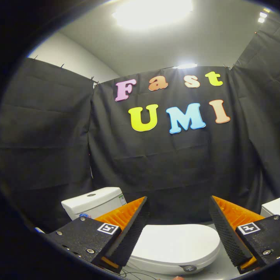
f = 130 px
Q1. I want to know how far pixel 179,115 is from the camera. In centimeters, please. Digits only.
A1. 117.0

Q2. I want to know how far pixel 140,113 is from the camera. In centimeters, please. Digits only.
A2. 133.4

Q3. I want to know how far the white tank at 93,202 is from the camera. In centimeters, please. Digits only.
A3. 43.2

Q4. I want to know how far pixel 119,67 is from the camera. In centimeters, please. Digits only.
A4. 271.4

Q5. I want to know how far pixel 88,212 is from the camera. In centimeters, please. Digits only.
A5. 38.2

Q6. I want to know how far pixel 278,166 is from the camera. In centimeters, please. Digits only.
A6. 46.0

